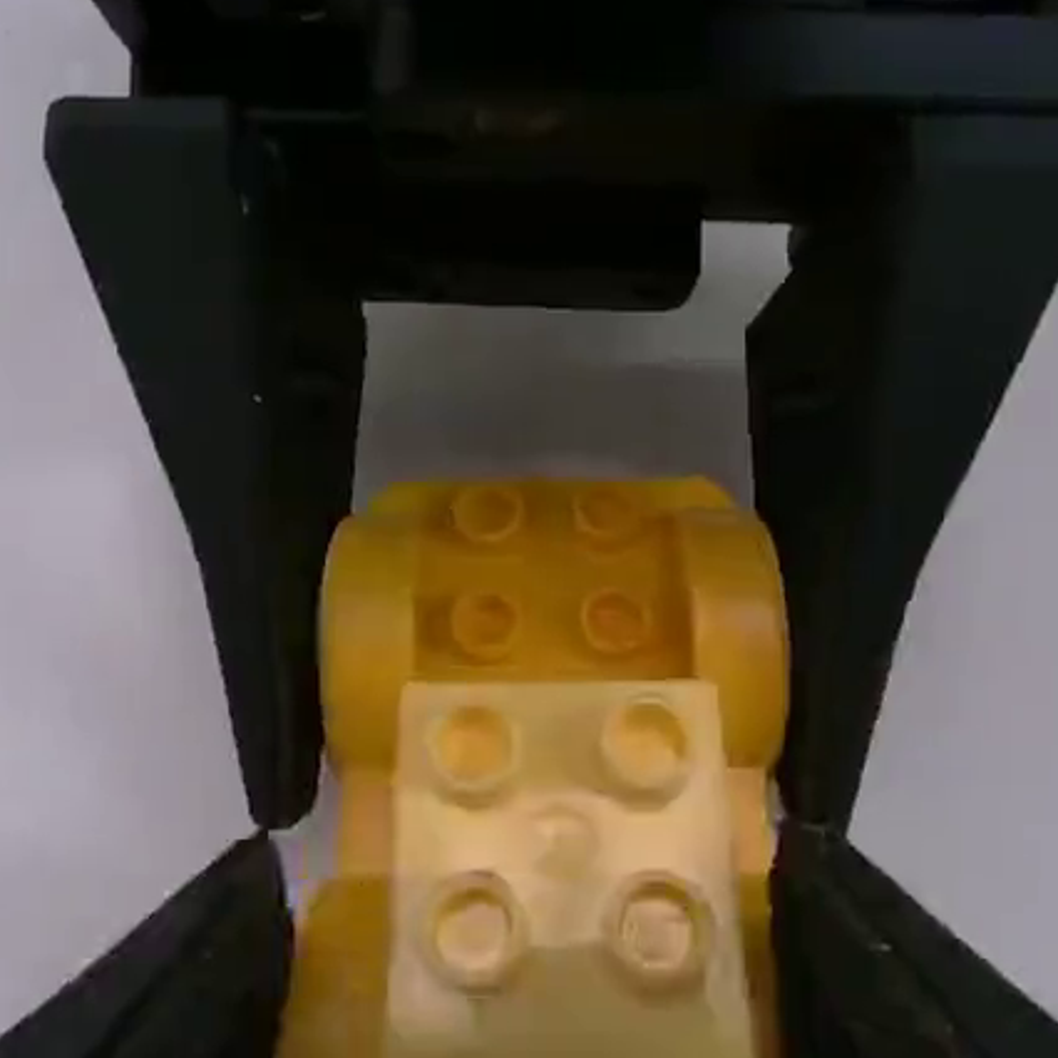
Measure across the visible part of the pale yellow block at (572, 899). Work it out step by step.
True size ≈ 3.2 cm
Endpoints: (393, 899), (738, 899)
Size in the image = 738 - 393 = 345 px
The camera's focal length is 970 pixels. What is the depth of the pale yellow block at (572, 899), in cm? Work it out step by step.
Depth = focal length × true size / size in the image = 970 × 3.2 / 345 = 9.0 cm
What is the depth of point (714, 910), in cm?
8.9
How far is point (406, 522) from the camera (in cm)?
11.7
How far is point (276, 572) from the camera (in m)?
0.106
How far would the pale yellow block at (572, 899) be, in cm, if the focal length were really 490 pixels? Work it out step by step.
Depth = focal length × true size / size in the image = 490 × 3.2 / 345 = 4.5 cm
